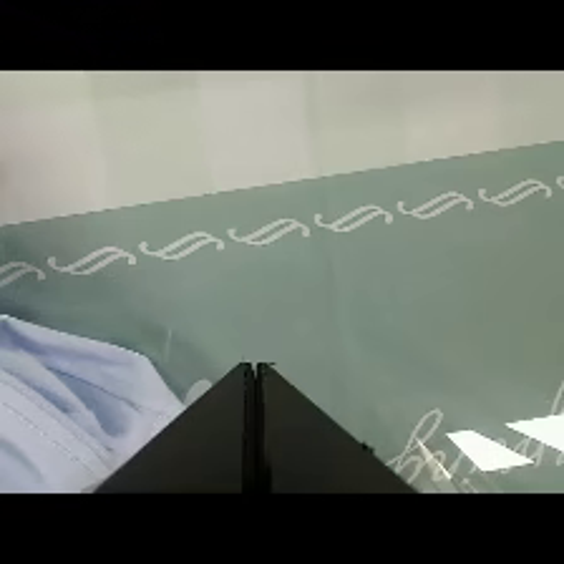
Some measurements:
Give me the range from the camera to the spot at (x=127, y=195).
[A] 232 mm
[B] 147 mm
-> A
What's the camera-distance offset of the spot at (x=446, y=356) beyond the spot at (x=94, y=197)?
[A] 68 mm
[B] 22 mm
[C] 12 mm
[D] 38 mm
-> D
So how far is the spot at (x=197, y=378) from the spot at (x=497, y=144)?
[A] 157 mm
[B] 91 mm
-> A
